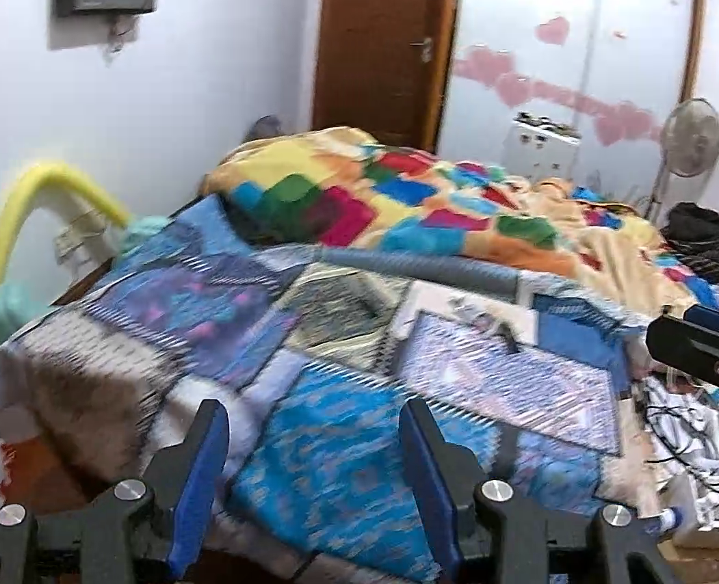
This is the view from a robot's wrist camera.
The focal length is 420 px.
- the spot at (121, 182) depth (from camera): 130.5 centimetres.
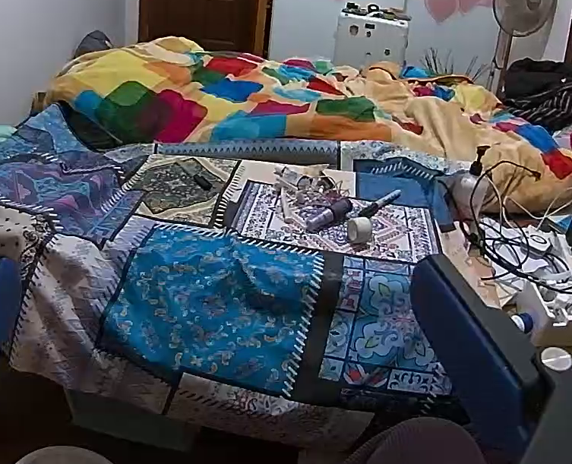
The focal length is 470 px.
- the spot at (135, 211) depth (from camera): 69.1 centimetres.
